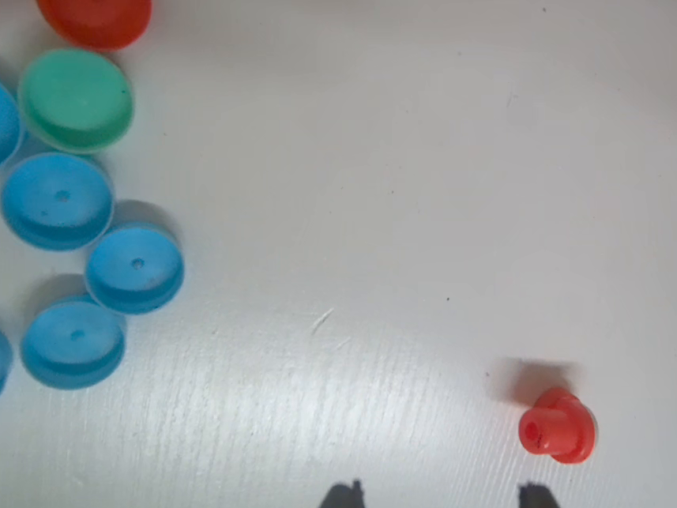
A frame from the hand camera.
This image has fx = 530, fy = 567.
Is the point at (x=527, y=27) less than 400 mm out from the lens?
Yep.
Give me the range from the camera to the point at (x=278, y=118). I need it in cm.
17.6 cm.
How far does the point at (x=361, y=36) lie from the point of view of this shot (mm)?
174 mm.
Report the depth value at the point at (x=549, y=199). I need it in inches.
8.3 in.
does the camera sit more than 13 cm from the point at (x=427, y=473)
Yep.
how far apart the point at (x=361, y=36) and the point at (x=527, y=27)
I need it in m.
0.066 m.
